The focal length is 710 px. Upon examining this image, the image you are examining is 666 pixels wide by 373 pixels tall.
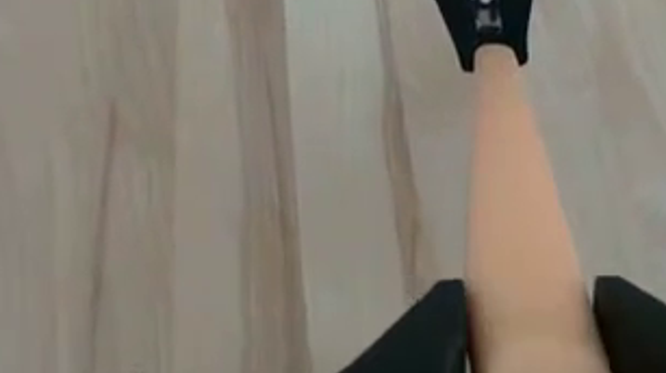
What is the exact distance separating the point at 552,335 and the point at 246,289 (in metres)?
0.187

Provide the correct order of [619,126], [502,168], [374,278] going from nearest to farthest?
[502,168] < [374,278] < [619,126]

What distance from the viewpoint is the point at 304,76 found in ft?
1.020

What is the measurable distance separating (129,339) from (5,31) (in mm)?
150

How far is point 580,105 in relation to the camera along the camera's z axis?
0.993 ft

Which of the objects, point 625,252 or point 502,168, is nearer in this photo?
point 502,168

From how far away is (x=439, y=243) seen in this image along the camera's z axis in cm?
27.2

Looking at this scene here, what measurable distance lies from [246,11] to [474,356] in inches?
10.39

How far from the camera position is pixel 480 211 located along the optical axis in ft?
0.379

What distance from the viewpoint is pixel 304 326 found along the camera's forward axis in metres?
0.259

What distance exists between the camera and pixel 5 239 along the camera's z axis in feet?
0.913

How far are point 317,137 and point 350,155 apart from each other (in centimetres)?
1.6

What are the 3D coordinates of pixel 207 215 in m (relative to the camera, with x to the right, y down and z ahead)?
(-0.046, 0.011, 0.281)

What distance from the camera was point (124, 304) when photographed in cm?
26.5

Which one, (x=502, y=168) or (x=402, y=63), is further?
(x=402, y=63)

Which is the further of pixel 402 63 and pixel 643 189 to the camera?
pixel 402 63

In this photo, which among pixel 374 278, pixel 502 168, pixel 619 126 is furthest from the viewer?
pixel 619 126

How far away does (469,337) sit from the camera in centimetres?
9.1

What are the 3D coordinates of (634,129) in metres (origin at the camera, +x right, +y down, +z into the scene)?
(0.134, -0.026, 0.296)

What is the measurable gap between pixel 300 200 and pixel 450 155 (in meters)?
0.064

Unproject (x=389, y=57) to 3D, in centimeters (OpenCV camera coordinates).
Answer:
(2.6, -5.8, 31.6)

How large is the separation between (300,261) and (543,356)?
188 mm

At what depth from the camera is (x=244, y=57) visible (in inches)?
12.45
